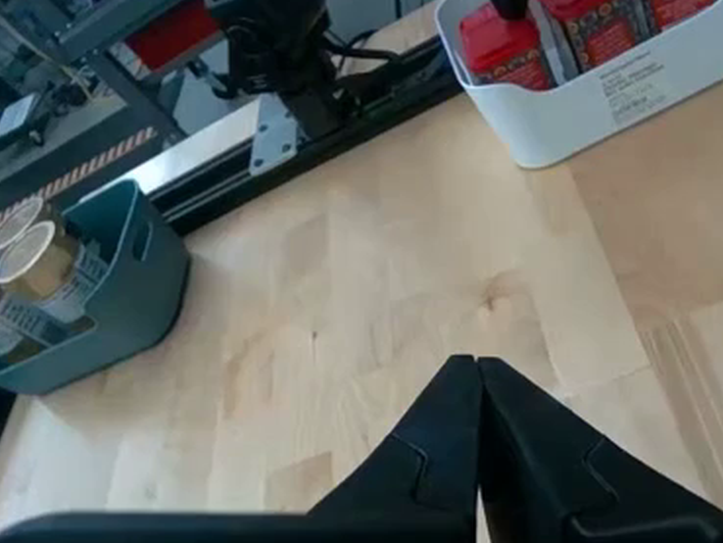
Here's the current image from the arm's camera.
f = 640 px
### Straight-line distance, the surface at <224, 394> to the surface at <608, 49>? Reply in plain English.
About 348mm, straight-line.

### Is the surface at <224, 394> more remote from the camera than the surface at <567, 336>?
yes

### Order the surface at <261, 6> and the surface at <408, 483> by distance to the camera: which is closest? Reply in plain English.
That would be the surface at <408, 483>.

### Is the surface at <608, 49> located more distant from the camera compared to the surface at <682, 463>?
yes

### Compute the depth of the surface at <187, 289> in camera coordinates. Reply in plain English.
I'd estimate 573mm.

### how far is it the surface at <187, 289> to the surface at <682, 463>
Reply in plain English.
Estimated: 430mm.

